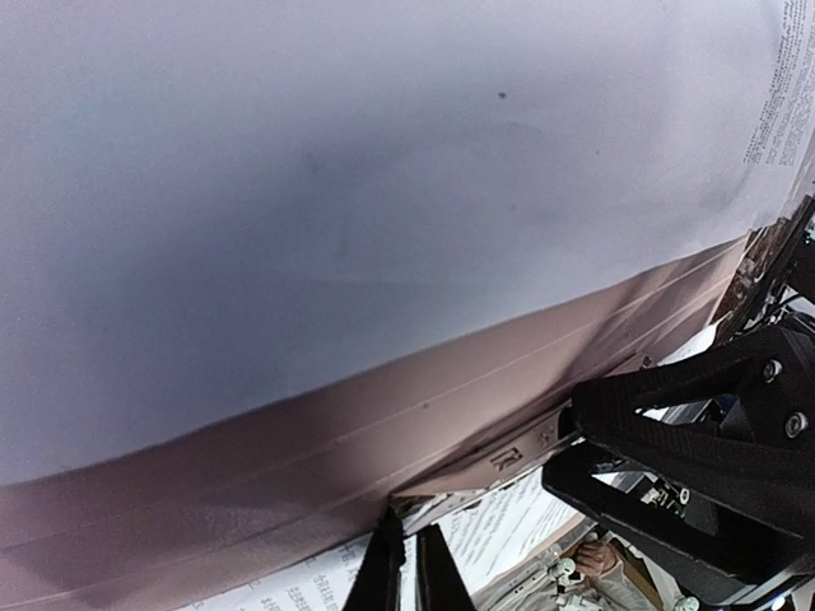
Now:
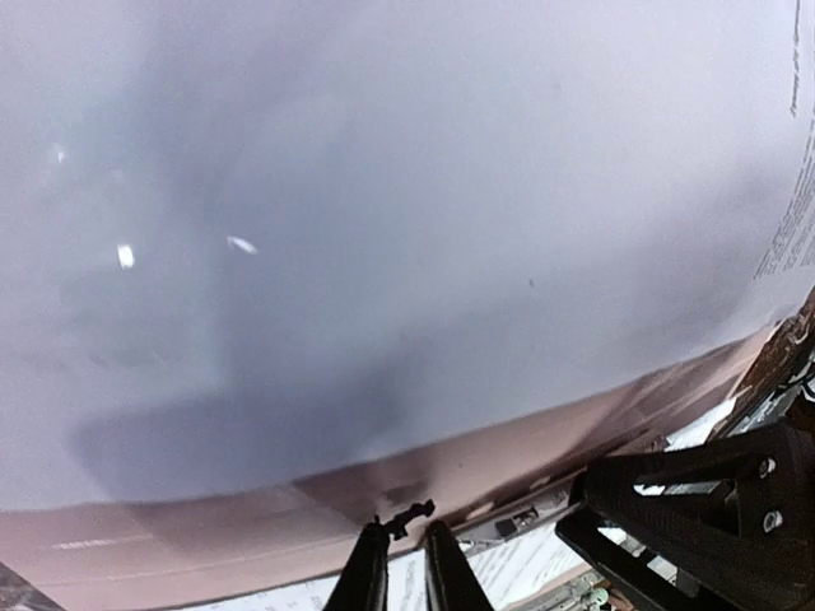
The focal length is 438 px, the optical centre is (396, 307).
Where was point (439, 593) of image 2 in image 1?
on the gripper
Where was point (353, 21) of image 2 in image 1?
out of view
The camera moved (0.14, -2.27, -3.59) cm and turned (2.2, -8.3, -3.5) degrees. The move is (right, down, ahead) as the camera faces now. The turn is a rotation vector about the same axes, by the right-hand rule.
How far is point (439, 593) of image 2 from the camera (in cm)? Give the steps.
In image 1: it moves with the camera, so can't triangulate
Estimated depth ≈ 6.4 cm
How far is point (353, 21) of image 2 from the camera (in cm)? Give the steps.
In image 1: out of view, so can't triangulate
Estimated depth ≈ 3.4 cm
